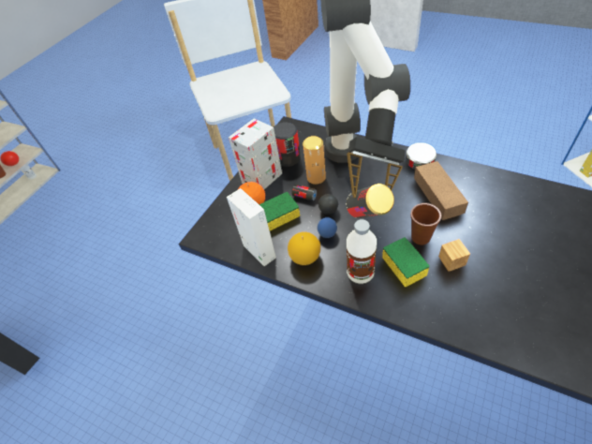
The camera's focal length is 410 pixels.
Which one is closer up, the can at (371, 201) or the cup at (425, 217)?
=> The can.
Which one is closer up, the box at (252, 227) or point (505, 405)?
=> The box at (252, 227).
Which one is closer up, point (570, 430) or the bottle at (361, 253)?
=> The bottle at (361, 253).
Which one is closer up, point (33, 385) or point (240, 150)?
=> Point (240, 150).
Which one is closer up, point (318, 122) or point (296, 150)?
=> Point (296, 150).
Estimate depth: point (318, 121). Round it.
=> 266 centimetres.
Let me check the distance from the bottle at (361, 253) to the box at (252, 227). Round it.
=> 24 centimetres.
